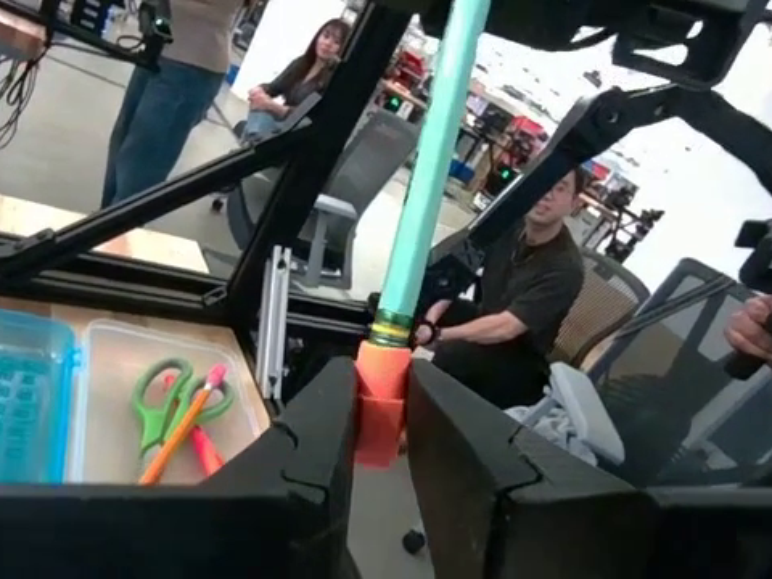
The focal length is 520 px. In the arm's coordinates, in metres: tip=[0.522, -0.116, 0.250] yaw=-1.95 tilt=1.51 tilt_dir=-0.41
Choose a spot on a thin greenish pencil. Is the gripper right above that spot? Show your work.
Thin greenish pencil: at (427, 192)
Spot straight below the gripper: (389, 385)
Offset right in the picture ≈ -0.011 m (measured in the arm's xy plane; from this camera angle, the point appears right of the landing spot)
Offset up in the picture ≈ 0.013 m
Picture right, in the arm's axes = (cos(yaw), sin(yaw)) = (cos(-1.95), sin(-1.95)) = (-0.370, -0.929)
Picture up, in the arm's axes = (-sin(yaw), cos(yaw)) = (0.929, -0.370)
Move = offset right × picture right + offset up × picture up = -0.011 × (-0.370, -0.929) + 0.013 × (0.929, -0.370) = (0.016, 0.005) m
New position = tip + move = (0.522, -0.116) + (0.016, 0.005) = (0.538, -0.111) m
Distance to move = √(0.016² + 0.005²) = 0.017 m
Lined up (within 0.02 m)? 0.017 < 0.02, so yes
